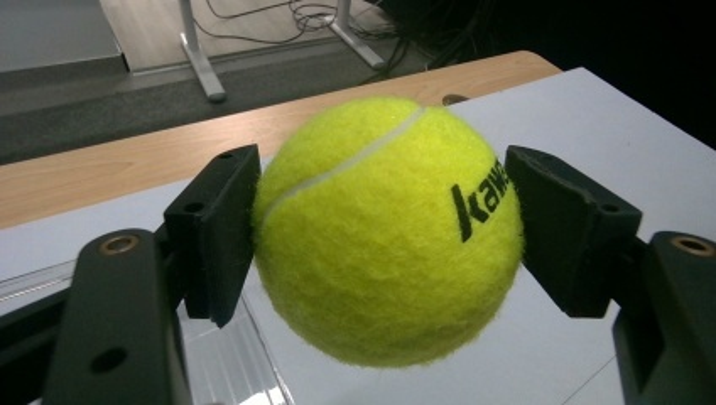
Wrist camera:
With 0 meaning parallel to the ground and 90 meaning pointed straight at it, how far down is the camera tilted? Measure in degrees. Around 48°.
